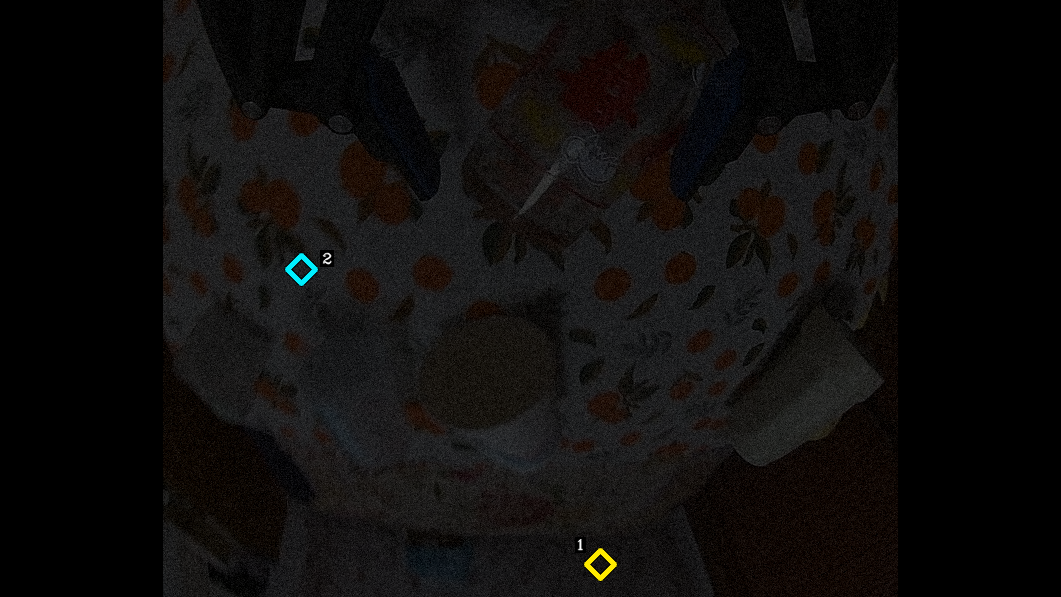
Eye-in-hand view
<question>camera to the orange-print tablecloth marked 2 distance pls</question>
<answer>Roughly 163 mm.</answer>
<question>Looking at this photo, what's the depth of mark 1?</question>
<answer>Roughly 1506 mm.</answer>
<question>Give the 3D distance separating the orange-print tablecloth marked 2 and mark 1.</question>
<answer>Roughly 2107 mm.</answer>
